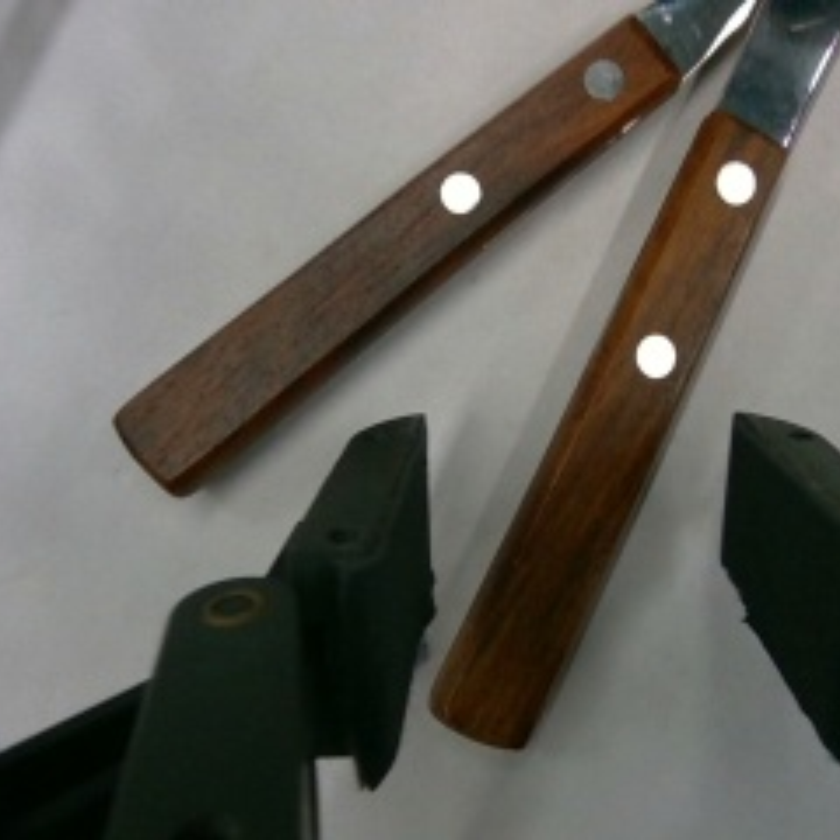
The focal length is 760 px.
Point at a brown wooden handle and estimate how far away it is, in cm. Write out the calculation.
Pixel: (519, 635)
Edges: (471, 737), (758, 137)
Apparent size = sqrt((758 - 471)^2 + (737 - 137)^2) = 665 px
Actual size ≈ 9.6 cm
Depth = focal length * actual size / apparent size = 760 * 9.6 / 665 = 11.0 cm
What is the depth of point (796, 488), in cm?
8.0
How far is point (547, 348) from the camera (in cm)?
12.0
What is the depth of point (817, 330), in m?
0.120
